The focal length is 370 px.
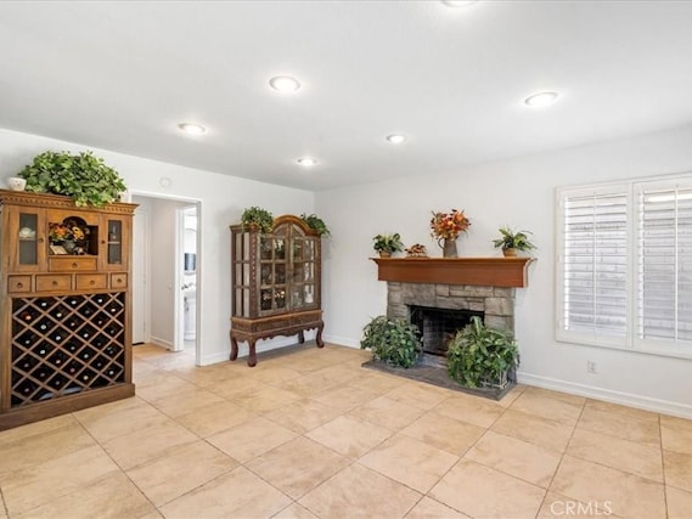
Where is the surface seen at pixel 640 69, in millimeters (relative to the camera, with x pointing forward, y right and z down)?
(2122, 1702, -1097)

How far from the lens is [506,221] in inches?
160

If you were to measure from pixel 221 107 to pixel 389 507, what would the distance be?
110 inches

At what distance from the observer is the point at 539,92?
7.95ft

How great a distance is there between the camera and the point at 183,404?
3.43 m

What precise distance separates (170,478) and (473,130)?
11.1ft

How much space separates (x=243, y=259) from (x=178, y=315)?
153 cm

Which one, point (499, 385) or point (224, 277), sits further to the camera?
point (224, 277)

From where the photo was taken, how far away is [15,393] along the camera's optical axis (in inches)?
118

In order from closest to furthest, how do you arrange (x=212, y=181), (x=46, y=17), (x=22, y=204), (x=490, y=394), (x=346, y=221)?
(x=46, y=17), (x=22, y=204), (x=490, y=394), (x=212, y=181), (x=346, y=221)

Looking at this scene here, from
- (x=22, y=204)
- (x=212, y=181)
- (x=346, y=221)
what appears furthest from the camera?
(x=346, y=221)

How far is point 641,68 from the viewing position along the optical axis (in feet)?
6.92

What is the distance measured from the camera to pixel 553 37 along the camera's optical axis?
1.83 meters

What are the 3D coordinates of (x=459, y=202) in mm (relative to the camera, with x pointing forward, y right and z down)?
(4426, 1357, -686)

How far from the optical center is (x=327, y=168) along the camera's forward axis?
4.47m

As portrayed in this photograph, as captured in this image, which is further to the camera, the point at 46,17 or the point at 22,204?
the point at 22,204

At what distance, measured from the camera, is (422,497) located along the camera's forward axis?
2087 millimetres

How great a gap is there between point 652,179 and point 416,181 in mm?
2409

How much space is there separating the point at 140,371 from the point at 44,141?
8.65ft

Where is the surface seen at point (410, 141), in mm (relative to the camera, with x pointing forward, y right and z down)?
(3458, 604, -1103)

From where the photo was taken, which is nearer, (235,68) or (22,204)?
(235,68)

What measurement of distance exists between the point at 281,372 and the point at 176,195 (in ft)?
7.92

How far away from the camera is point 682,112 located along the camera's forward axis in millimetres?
2753
